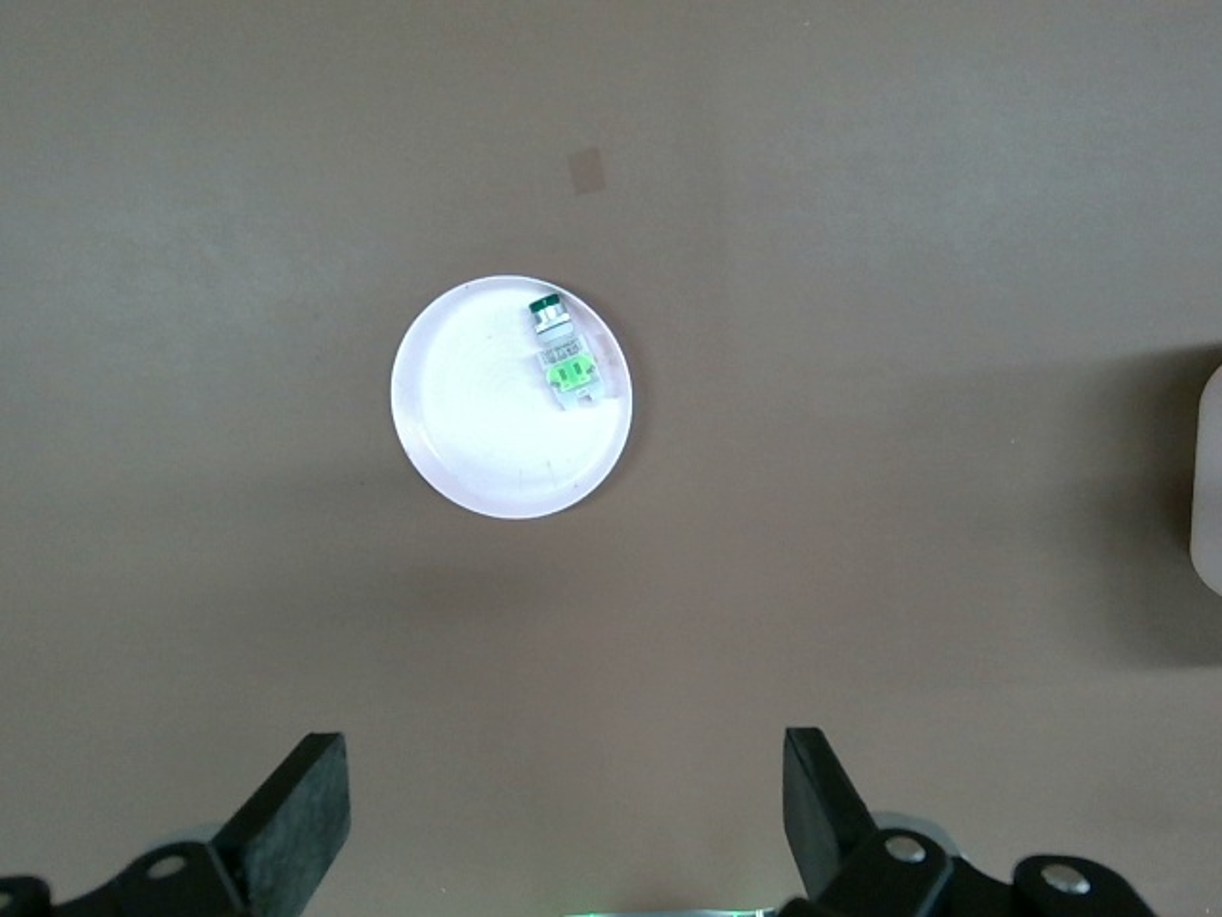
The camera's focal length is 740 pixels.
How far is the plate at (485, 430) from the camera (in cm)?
57.2
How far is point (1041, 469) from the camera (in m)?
0.564
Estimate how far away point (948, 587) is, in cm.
58.8
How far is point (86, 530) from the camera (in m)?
0.626
